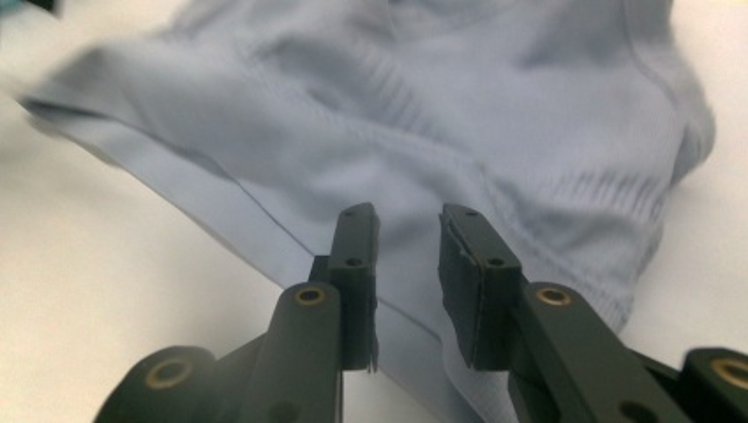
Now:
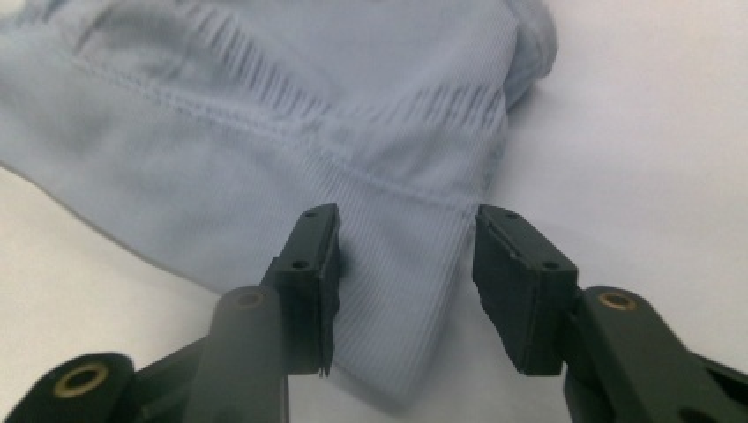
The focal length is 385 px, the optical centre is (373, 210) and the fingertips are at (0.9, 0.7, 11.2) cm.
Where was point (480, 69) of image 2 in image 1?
[650, 162]
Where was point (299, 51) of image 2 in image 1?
[453, 112]
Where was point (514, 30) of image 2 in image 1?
[682, 129]
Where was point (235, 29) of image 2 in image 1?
[398, 79]
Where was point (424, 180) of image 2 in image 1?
[580, 256]
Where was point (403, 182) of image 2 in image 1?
[558, 251]
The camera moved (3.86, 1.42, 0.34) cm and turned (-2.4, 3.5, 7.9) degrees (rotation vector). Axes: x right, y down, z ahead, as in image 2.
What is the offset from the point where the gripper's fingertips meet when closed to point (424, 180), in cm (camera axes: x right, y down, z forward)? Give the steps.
Match in image 1: (580, 256)
Lens distortion: small
Corrected for the turn = (580, 256) rotated by (2.4, -3.5, -7.9) degrees = (553, 212)
Shift in x = 553 - 424 = 129 px
Pixels from centre = 553 - 373 = 180 px
Depth = (focal length * move right - pixels from centre * move ahead) / shift = (385 * 3.86 - 180 * 0.34) / 129 = (1486.1 - 61.2) / 129 = 1424.9 / 129 = 11.0 cm
Right of the camera = (x - centre x) * depth / focal length = (424 - 373) * 11.0 / 385 = 1.5 cm
Down from the camera = (y - centre y) * depth / focal length = (180 - 210) * 11.0 / 385 = -0.9 cm
From the fingertips = (right, down, depth) - fingertips = (1.5, -0.9, 11.0) - (0.9, 0.7, 11.2) = (0.6, -1.6, -0.2) cm
Between the fingers? maybe
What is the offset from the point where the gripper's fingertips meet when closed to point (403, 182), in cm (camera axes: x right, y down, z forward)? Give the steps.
Match in image 1: (558, 251)
Lens distortion: small
Corrected for the turn = (558, 251) rotated by (2.4, -3.5, -7.9) degrees = (532, 210)
Shift in x = 532 - 403 = 129 px
Pixels from centre = 532 - 373 = 159 px
Depth = (focal length * move right - pixels from centre * move ahead) / shift = (385 * 3.86 - 159 * 0.34) / 129 = (1486.1 - 54.06) / 129 = 1432.04 / 129 = 11.1 cm
Right of the camera = (x - centre x) * depth / focal length = (403 - 373) * 11.1 / 385 = 0.9 cm
Down from the camera = (y - centre y) * depth / focal length = (182 - 210) * 11.1 / 385 = -0.8 cm
From the fingertips = (right, down, depth) - fingertips = (0.9, -0.8, 11.1) - (0.9, 0.7, 11.2) = (0.0, -1.5, -0.1) cm
Between the fingers? maybe
